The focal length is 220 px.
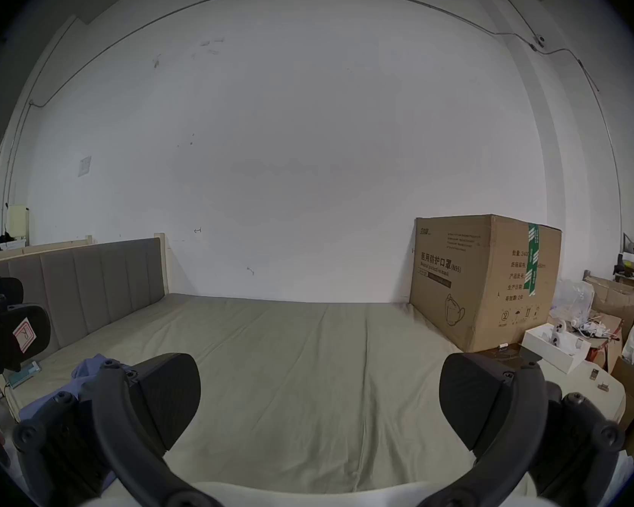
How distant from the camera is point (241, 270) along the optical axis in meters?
1.174

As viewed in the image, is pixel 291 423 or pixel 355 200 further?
pixel 355 200

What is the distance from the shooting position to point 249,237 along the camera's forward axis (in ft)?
3.786

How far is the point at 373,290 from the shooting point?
3.908 feet

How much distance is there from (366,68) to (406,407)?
167.9cm

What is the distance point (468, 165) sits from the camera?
107.1 centimetres

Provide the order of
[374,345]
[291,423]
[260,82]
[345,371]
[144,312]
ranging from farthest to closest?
[260,82] → [144,312] → [374,345] → [345,371] → [291,423]

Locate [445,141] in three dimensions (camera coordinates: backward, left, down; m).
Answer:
(-1.064, -0.793, -0.696)

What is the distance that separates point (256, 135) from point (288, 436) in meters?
1.319

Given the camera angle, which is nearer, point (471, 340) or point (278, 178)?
point (471, 340)

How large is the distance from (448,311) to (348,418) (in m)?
0.637

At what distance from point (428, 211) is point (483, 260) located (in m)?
0.609

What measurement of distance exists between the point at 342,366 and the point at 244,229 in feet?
2.858

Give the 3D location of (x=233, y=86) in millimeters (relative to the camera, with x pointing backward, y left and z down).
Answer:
(-1039, 534, -1065)

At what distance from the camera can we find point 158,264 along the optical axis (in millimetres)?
1068

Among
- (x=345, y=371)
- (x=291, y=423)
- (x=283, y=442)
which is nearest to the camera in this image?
(x=283, y=442)

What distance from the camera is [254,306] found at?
42.27 inches

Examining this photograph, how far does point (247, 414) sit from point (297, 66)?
66.10 inches

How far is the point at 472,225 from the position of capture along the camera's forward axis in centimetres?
65.0

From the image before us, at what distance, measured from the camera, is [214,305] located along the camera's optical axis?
1038mm

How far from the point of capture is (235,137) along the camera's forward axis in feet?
3.556

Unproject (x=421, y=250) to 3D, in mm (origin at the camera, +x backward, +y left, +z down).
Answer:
(-1074, -563, -15)

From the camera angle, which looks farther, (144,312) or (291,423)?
(144,312)
